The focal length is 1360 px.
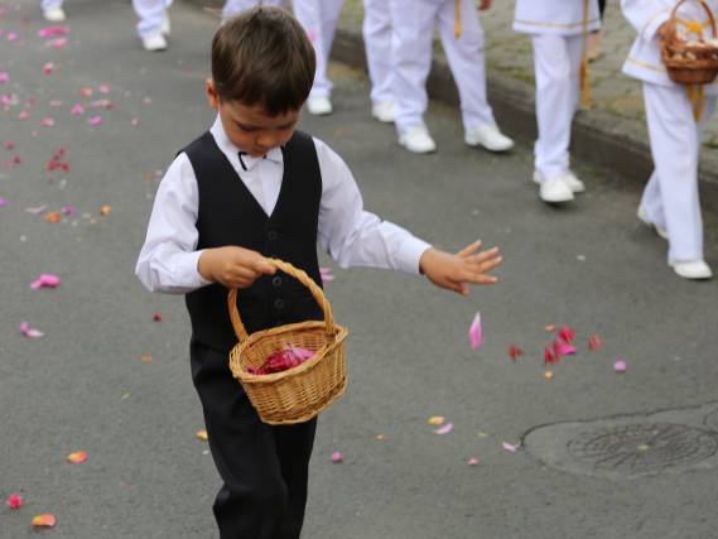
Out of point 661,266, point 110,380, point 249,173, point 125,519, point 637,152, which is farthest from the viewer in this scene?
point 637,152

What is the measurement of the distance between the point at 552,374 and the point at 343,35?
6091mm

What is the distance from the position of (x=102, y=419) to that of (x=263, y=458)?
188 cm

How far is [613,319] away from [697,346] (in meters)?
0.44

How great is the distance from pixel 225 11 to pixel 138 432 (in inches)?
231

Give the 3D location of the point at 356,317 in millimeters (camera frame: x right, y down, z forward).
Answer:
(-11, 217, 6137)

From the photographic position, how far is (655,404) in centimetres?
518

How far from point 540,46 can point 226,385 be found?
447 cm

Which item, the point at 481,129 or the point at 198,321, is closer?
the point at 198,321

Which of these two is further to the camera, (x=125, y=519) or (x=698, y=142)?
(x=698, y=142)

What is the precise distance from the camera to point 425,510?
4506 mm

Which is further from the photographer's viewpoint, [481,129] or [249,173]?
[481,129]

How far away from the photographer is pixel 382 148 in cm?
878

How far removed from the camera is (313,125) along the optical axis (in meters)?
9.39

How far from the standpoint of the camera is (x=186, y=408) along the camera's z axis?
530 cm

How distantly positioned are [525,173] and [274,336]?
16.2 feet

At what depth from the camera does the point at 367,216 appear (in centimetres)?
365

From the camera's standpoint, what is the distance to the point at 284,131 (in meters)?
3.28

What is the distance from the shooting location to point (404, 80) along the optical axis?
872 centimetres

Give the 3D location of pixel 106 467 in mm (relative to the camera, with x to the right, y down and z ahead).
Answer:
(-902, 708, 4869)

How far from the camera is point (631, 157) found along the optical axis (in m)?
7.83

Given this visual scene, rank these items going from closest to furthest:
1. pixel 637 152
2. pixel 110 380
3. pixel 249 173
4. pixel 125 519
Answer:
1. pixel 249 173
2. pixel 125 519
3. pixel 110 380
4. pixel 637 152

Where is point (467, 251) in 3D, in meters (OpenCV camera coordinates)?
(0.27, -0.04, 3.35)
